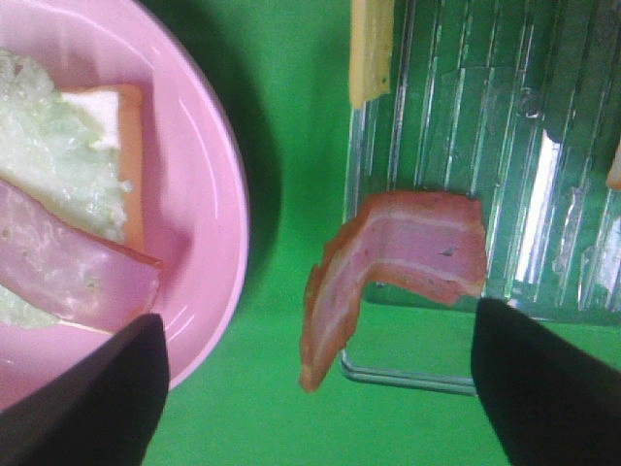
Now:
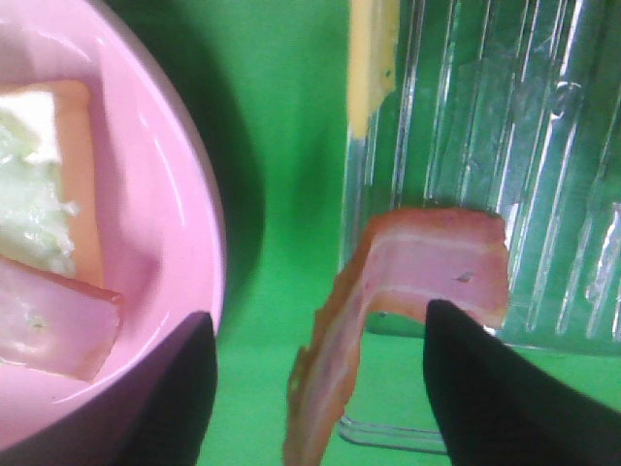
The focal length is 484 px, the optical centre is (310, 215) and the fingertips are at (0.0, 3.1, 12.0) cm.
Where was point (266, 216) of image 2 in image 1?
[282, 199]
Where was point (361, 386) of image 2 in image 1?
[361, 341]
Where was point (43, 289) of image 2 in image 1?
[98, 253]
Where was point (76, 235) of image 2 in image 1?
[128, 208]
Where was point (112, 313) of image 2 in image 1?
[153, 276]
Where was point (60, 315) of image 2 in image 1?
[110, 276]
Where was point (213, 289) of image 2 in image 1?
[239, 254]
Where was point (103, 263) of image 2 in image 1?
[144, 237]
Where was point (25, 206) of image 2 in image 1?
[88, 184]
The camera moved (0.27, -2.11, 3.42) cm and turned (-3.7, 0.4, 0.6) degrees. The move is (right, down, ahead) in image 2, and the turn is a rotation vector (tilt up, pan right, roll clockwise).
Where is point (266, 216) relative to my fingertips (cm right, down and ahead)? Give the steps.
Same point in image 1: (282, 199)
Lens distortion: small
Without the rotation = (282, 199) rotated by (3.7, -0.4, -0.6) degrees = (278, 168)
Parallax in y = 168 - 216 = -48 px
Pixels from centre = 168 - 215 = -47 px
Depth = (focal length × move down - pixels from centre × move ahead) / parallax = (484 × (-2.11) - (-47) × 3.42) / (-48) = (-1021.24 - (-160.74)) / (-48) = -860.5 / (-48) = 17.9 cm
Right of the camera = (x - centre x) × depth / focal length = (266 - 310) × 17.9 / 484 = -1.6 cm
Down from the camera = (y - centre y) × depth / focal length = (216 - 215) × 17.9 / 484 = 0.0 cm
Offset = (right, down, depth) - fingertips = (-1.6, 0.0, 17.9) - (0.0, 3.1, 12.0) = (-1.6, -3.1, 5.9) cm
If I closed now, would that point be between the fingertips? no
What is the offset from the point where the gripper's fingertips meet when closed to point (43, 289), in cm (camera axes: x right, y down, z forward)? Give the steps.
Same point in image 1: (98, 253)
Lens distortion: small
Without the rotation = (98, 253) rotated by (3.7, -0.4, -0.6) degrees = (95, 224)
Parallax in y = 224 - 289 = -65 px
Pixels from centre = 224 - 215 = 9 px
Depth = (focal length × move down - pixels from centre × move ahead) / parallax = (484 × (-2.11) - 9 × 3.42) / (-65) = (-1021.24 - 30.78) / (-65) = -1052.02 / (-65) = 16.2 cm
Right of the camera = (x - centre x) × depth / focal length = (43 - 310) × 16.2 / 484 = -8.9 cm
Down from the camera = (y - centre y) × depth / focal length = (289 - 215) × 16.2 / 484 = 2.5 cm
Offset = (right, down, depth) - fingertips = (-8.9, 2.5, 16.2) - (0.0, 3.1, 12.0) = (-8.9, -0.6, 4.2) cm
If I closed now, would that point be between the fingertips? no
